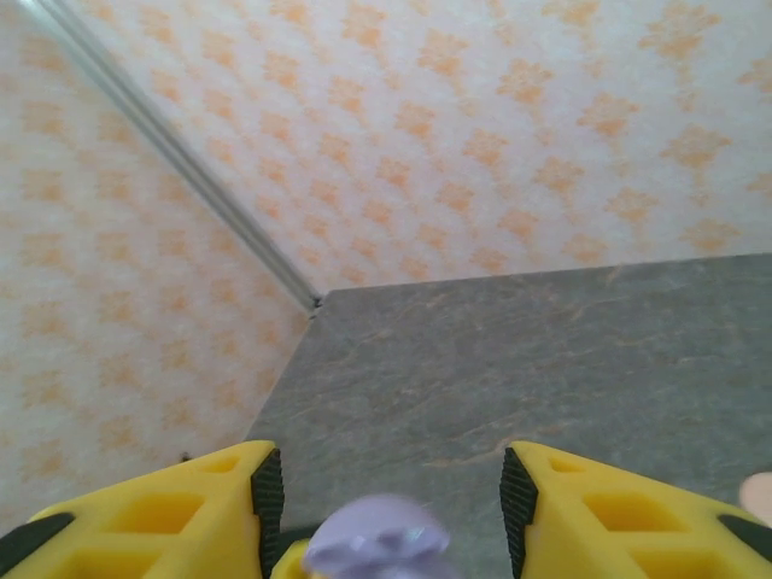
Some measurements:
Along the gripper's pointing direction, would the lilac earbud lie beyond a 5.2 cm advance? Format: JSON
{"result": false}
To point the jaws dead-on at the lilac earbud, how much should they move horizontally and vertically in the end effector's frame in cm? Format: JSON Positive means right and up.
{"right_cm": -0.3, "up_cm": -6.1}
